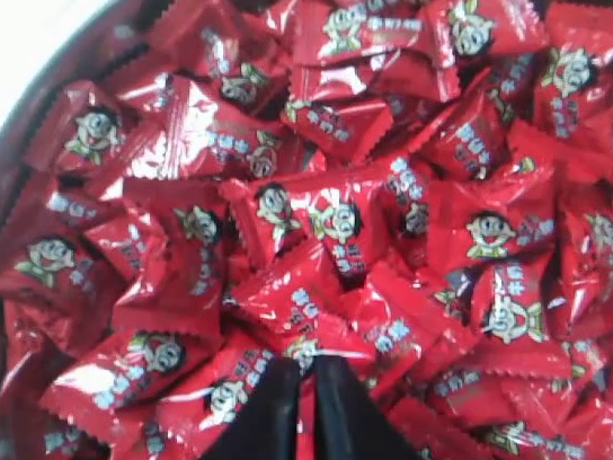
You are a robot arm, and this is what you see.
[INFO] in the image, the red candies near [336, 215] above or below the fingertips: Above
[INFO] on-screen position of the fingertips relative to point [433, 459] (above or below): Above
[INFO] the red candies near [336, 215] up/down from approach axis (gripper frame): Up by 2.6 centimeters
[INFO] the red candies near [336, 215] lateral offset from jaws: Right by 0.8 centimeters
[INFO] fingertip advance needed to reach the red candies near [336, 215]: 4.4 centimeters
